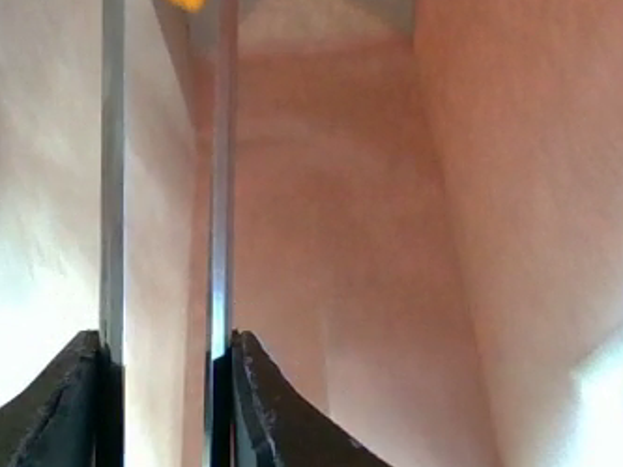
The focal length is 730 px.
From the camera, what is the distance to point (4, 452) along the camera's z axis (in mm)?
80

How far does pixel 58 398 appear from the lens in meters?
0.099

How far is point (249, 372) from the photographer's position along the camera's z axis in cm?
11.4

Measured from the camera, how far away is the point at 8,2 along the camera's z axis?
8.10 inches

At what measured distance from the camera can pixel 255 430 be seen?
92mm
